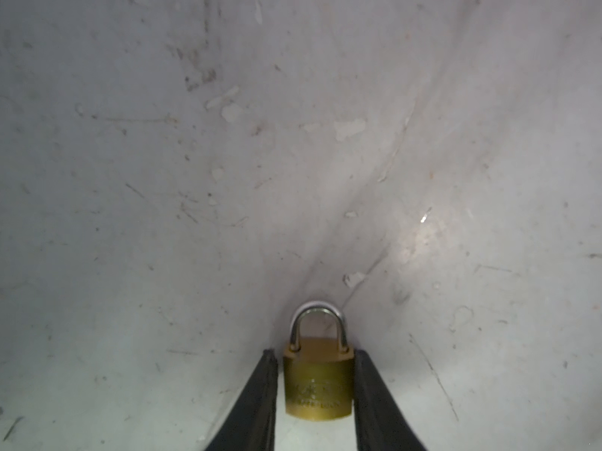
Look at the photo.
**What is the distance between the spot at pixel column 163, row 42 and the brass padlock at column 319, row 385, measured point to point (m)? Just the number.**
0.111

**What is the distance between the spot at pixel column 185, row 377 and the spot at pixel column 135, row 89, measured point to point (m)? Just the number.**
0.101

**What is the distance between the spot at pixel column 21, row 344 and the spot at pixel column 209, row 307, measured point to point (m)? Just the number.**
0.083

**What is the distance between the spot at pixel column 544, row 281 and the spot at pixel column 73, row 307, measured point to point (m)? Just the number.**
0.171

